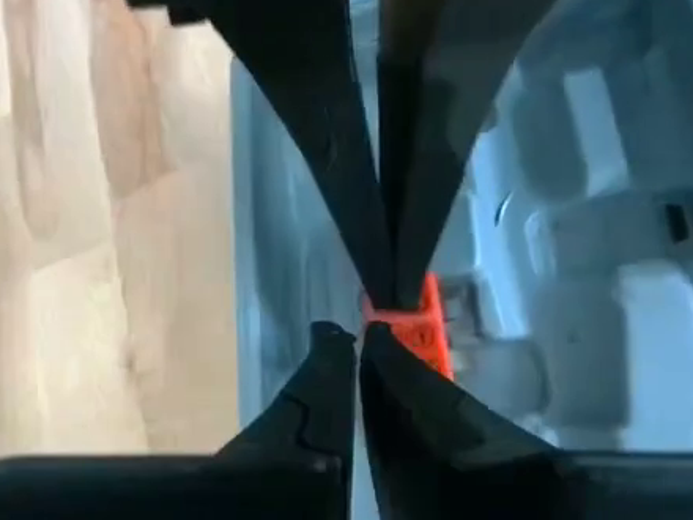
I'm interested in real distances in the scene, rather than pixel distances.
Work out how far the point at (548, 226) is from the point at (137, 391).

approximately 5.2 inches

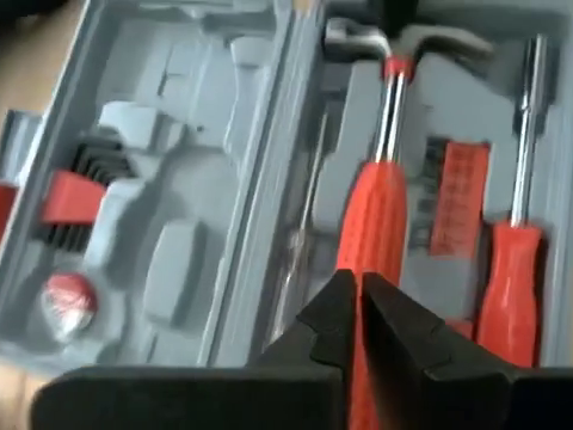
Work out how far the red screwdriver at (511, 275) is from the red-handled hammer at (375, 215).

approximately 2.2 inches

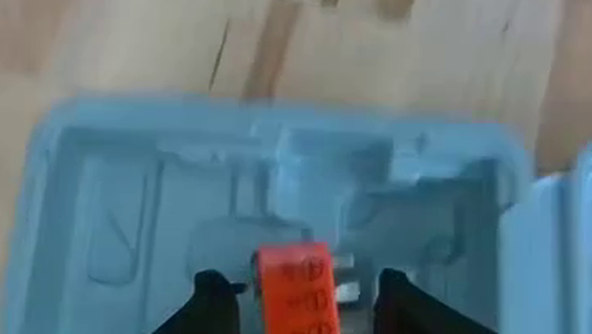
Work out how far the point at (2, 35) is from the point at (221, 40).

approximately 2.7 inches

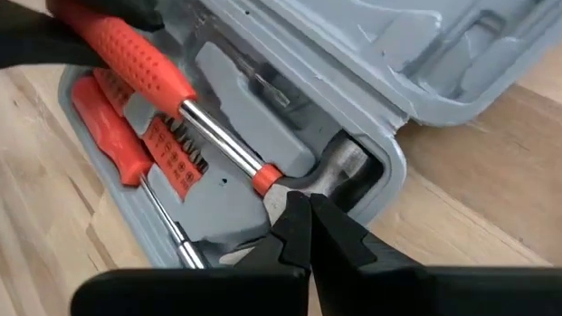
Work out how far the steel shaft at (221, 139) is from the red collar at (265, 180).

approximately 1.0 inches

